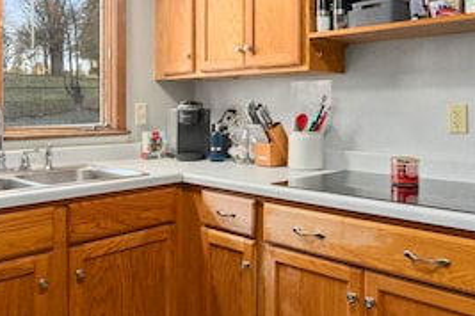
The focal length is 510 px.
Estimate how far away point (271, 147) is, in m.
2.406
